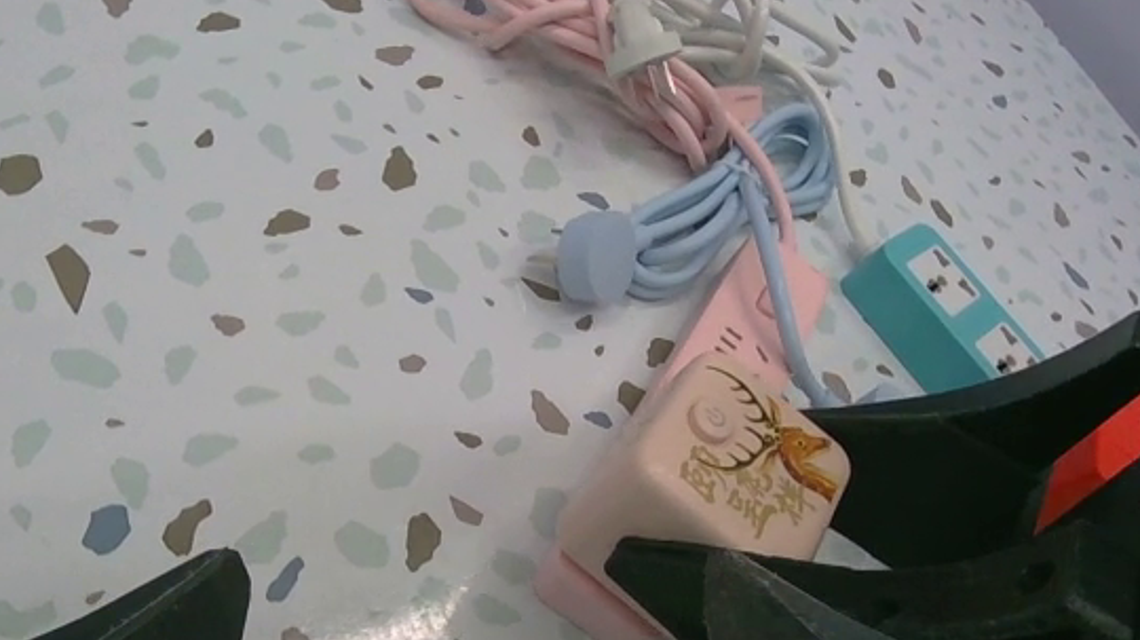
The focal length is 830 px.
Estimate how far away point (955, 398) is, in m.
0.233
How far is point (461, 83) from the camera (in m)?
0.384
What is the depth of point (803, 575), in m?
0.186
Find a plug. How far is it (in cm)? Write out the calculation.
Position in the image: (642, 43)
Opposite edges: (615, 39), (679, 49)
Apparent size = sqrt((679 - 615)^2 + (49 - 39)^2) = 65 px
Physical size: about 2.9 cm
Distance = focal length * physical size / apparent size = 830 * 2.9 / 65 = 37.0 cm
